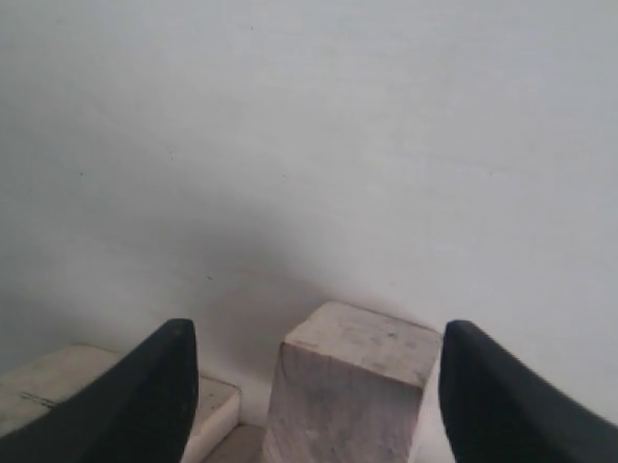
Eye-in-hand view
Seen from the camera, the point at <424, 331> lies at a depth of 15.8 centimeters.
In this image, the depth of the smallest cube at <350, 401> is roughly 13.0 centimeters.
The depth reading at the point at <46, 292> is 21.7 centimeters.
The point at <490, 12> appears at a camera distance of 13.8 centimeters.
